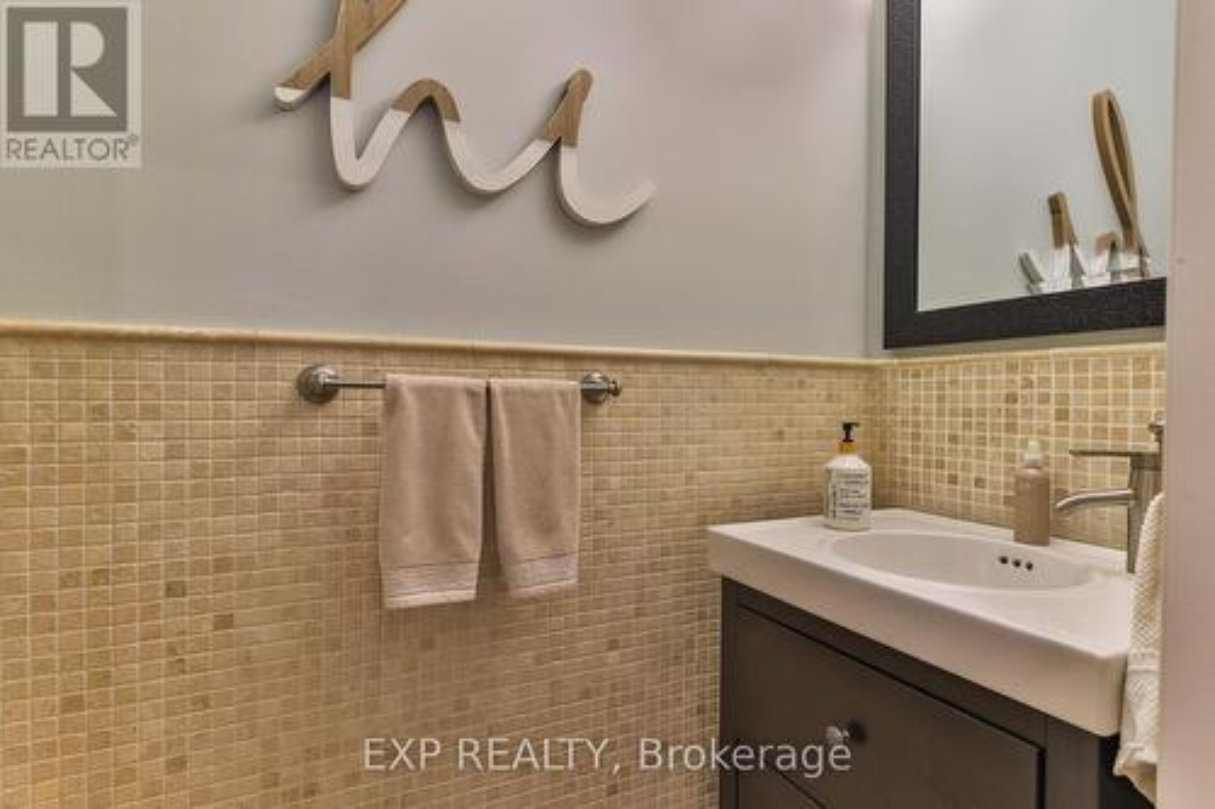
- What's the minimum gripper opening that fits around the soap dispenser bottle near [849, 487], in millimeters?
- 73 millimeters
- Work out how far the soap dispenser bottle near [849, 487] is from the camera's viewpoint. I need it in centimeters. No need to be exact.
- 127 centimeters
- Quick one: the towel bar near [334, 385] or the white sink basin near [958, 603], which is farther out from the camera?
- the towel bar
